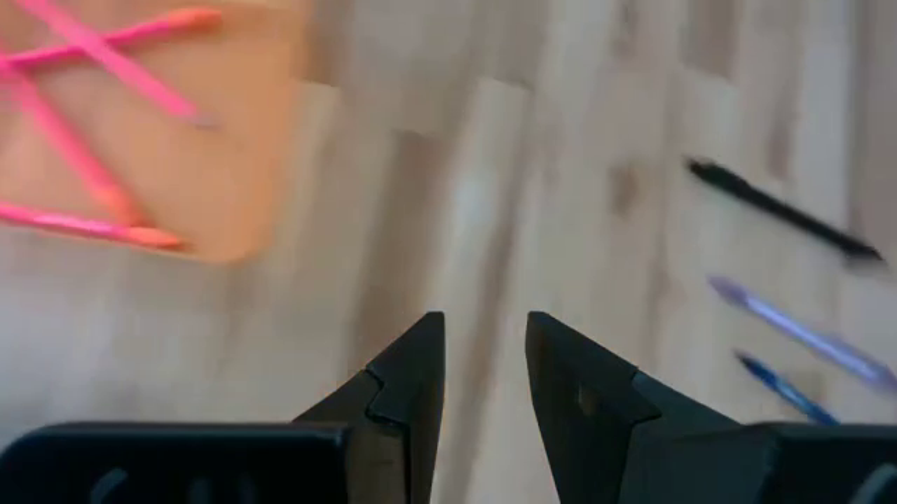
The straight-line distance between the gripper tips and the thin pink pencil at x=132, y=74 is 29.7 centimeters.
